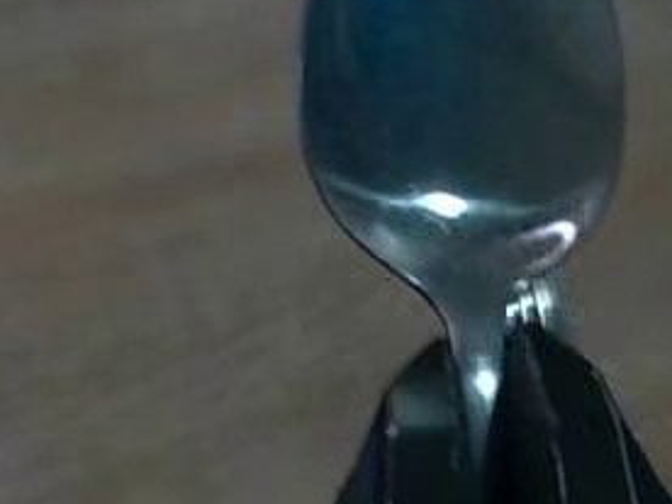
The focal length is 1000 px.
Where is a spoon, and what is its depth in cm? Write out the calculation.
Position in the image: (463, 49)
Endpoints: (303, 122), (622, 122)
Size in pixels = 622 - 303 = 319 px
Physical size ≈ 3.8 cm
Distance = focal length · physical size / size in pixels = 1000 · 3.8 / 319 = 11.9 cm
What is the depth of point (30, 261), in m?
0.322
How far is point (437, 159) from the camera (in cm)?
11.4
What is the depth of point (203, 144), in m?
0.378
